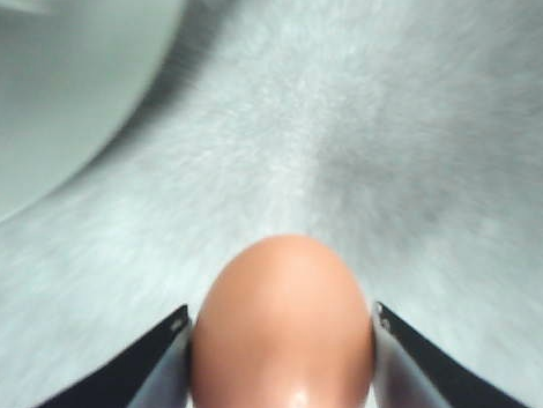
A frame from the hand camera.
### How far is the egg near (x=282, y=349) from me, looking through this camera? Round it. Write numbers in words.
ten centimetres

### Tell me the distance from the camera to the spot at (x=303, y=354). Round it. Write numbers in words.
ten centimetres

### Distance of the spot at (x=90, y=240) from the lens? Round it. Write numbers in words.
twenty-one centimetres

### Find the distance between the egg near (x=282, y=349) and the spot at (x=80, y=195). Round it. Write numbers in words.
fourteen centimetres

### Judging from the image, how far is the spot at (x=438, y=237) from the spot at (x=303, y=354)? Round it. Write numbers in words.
eleven centimetres

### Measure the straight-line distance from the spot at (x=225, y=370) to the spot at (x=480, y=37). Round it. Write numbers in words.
sixteen centimetres

